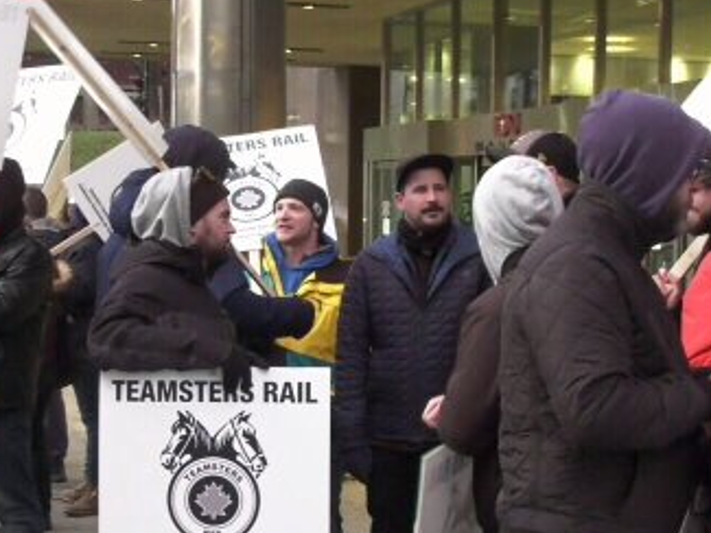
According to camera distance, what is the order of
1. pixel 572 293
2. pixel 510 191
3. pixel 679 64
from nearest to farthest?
pixel 572 293 → pixel 510 191 → pixel 679 64

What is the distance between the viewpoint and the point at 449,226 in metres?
5.63

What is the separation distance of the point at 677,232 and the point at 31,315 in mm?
3476

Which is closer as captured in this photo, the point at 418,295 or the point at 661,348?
the point at 661,348

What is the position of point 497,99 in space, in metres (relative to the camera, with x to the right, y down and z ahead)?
(1.84, -2.15, 19.45)

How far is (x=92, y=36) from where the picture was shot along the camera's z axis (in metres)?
25.0

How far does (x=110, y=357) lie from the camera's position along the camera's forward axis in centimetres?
442

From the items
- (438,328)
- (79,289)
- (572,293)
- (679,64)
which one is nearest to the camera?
(572,293)

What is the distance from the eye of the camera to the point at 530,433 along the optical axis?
3.27 metres

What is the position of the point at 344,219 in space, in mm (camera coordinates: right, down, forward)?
(-188, -826, 26793)

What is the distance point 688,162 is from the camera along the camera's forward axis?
3.31 metres

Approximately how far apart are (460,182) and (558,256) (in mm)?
17190

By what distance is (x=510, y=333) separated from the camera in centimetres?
330

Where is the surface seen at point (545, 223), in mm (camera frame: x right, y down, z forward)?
(512, -113, 4030)

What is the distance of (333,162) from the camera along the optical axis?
29341mm

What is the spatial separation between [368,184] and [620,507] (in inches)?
867

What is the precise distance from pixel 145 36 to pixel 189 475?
69.2 ft

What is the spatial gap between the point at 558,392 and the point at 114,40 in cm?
2335

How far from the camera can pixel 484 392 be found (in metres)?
3.65

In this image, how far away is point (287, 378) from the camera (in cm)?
448

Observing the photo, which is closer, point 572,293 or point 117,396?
point 572,293

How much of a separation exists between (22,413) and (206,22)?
315 centimetres

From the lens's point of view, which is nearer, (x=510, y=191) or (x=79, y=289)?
(x=510, y=191)
